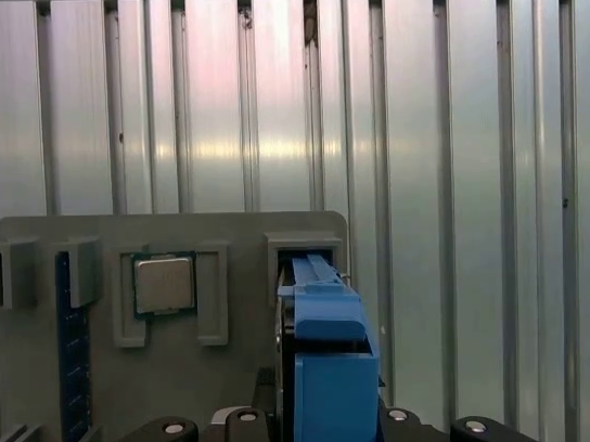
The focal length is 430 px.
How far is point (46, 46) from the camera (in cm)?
25.8
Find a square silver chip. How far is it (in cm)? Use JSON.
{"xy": [163, 275], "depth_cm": 24.5}
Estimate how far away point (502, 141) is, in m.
0.270
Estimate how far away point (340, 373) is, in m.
0.110
